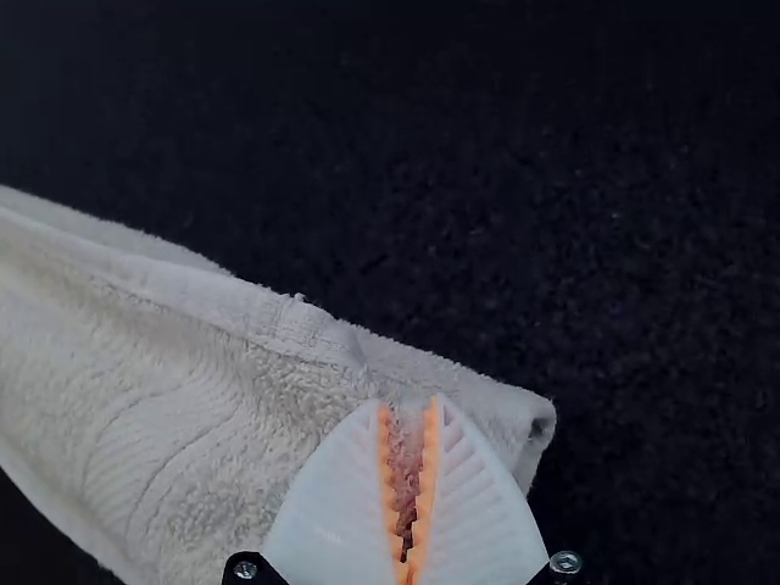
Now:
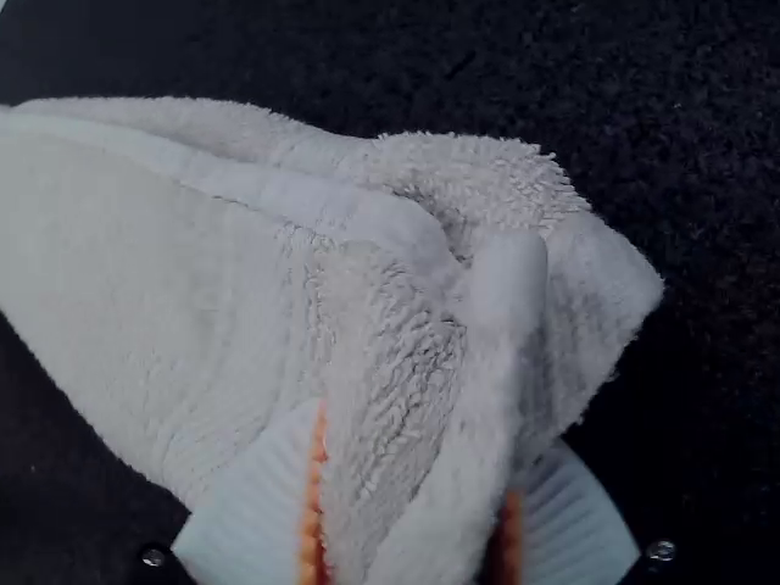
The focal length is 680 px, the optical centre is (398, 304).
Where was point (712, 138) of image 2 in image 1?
[560, 351]
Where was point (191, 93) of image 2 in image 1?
[131, 219]
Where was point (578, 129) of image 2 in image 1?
[459, 332]
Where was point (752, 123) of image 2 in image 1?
[593, 342]
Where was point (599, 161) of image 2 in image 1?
[472, 358]
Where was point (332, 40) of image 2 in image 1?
[267, 210]
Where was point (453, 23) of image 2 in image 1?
[373, 223]
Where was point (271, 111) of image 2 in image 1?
[206, 260]
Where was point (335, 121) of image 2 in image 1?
[264, 284]
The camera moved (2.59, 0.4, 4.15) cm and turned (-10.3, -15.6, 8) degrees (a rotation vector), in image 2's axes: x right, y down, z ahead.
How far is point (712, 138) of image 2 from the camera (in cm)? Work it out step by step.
In image 1: (560, 351)
Lens distortion: too large to triangulate
Depth by eye ≈ 10.0 cm
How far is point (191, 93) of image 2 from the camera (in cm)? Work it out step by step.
In image 1: (131, 219)
Lens distortion: too large to triangulate
Depth by eye ≈ 19.9 cm
